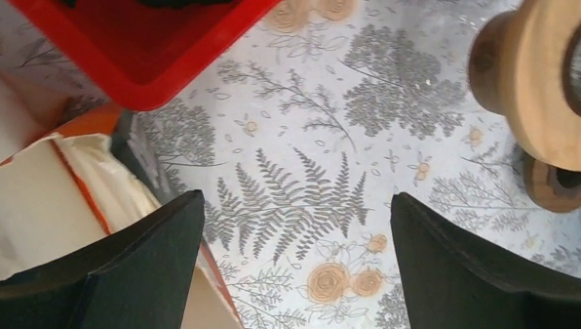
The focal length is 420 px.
### So how far away from us is the surface at (355, 77) in this picture (cm)?
33.5 centimeters.

### Looking at this photo, what's the depth of the surface at (106, 109) (cm)?
24.6 centimeters.

### Is it the case that the surface at (481, 80) lies farther from the camera than the surface at (526, 84)? Write 1 for yes and 0 for no.
1

### Judge whether the surface at (67, 155) lies more than 20 centimeters away from the camera. Write 1 for yes and 0 for no.
0

### What's the range from the camera to the surface at (339, 161) (cm)?
35.1 centimeters.

### What's the range from the camera to the surface at (245, 139) (cm)?
32.3 centimeters.

### Any idea how far the surface at (355, 77) is from the surface at (339, 161) (cm)?
7.0 centimeters.

